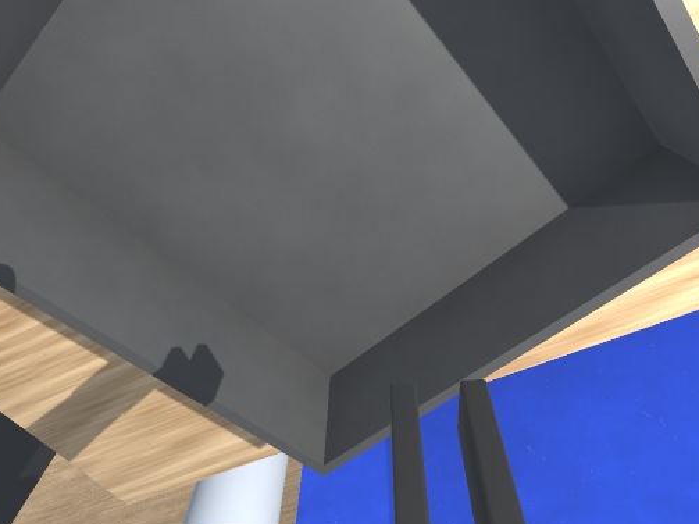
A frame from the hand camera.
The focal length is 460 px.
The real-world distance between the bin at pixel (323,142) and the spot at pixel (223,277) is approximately 4.3 in.
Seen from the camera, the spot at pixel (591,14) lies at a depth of 7.8 in.
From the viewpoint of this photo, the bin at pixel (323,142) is 9.6 in away.
